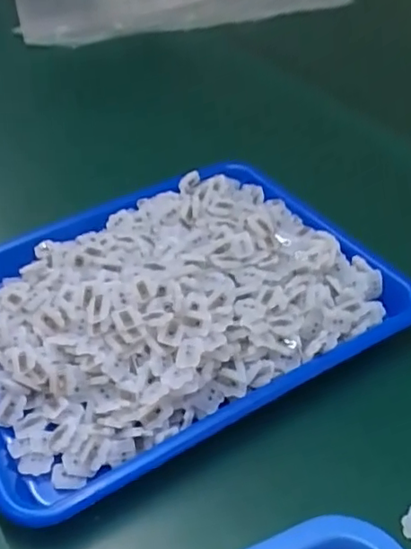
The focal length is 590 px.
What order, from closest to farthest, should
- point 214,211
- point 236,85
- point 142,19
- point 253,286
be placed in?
point 253,286 → point 214,211 → point 142,19 → point 236,85

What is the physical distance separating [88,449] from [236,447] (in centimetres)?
9.8

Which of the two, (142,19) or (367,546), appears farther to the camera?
(142,19)

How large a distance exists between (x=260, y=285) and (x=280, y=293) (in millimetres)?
17

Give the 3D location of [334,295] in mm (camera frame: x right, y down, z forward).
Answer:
(95, 16, 448)

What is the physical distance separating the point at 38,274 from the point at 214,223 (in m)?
0.144

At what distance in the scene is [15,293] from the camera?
431 millimetres

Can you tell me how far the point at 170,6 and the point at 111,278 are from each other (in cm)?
63.8

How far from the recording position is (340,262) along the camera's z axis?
1.540ft

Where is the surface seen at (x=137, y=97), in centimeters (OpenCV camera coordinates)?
(-12.4, -31.9, 109.9)

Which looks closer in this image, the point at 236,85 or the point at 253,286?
the point at 253,286

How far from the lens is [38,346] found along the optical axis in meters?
0.395

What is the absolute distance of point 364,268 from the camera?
46.2cm

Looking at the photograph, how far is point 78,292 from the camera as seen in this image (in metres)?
0.417

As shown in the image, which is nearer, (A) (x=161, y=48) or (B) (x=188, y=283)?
(B) (x=188, y=283)

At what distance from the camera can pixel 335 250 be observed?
46.8 cm

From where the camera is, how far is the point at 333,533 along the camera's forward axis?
0.310m

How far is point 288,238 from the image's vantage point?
47.7 cm

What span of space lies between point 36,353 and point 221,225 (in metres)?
0.178

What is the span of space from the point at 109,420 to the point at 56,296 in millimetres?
104

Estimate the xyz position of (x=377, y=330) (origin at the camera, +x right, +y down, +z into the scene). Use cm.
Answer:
(11.9, 3.9, 42.1)

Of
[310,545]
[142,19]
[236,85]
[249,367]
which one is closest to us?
[310,545]

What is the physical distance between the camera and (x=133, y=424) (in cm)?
36.2
